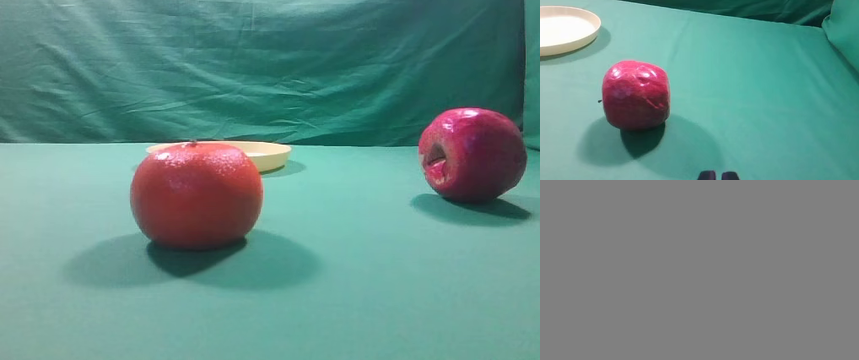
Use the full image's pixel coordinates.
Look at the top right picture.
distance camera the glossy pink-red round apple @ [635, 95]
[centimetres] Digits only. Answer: 29.1
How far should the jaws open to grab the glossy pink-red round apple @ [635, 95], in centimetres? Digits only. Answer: 6.8
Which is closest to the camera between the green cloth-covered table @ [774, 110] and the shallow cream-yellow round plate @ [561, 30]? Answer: green cloth-covered table
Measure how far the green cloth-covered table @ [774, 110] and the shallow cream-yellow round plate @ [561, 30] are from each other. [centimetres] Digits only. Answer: 40.9
